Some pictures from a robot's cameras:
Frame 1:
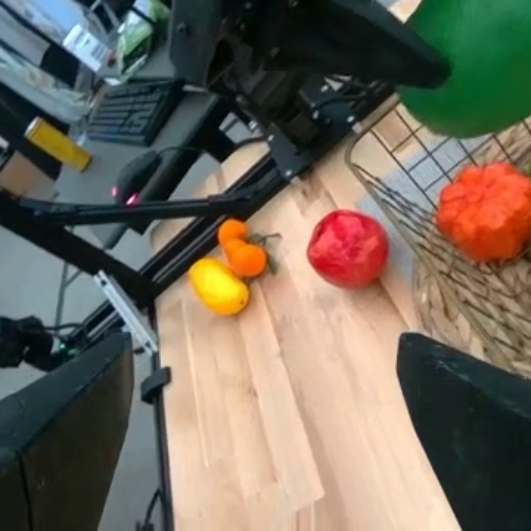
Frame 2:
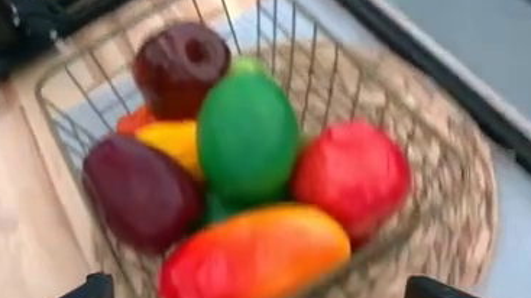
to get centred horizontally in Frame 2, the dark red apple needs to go right.
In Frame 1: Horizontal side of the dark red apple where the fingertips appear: left
